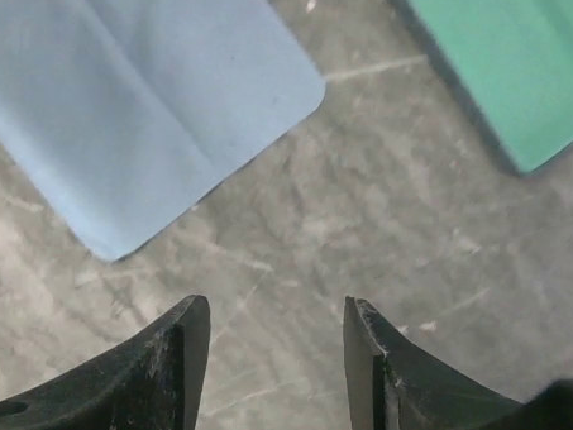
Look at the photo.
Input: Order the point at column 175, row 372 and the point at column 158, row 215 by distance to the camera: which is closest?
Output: The point at column 175, row 372.
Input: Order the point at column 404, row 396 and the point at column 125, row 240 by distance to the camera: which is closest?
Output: The point at column 404, row 396.
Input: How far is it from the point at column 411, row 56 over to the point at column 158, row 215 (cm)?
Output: Approx. 14.2 cm.
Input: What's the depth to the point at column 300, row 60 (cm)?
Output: Approx. 26.0 cm.
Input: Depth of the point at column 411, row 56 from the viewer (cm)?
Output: Approx. 26.8 cm.
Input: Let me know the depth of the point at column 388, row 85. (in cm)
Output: Approx. 26.6 cm.
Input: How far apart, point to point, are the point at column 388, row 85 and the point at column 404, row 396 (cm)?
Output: Approx. 21.1 cm.
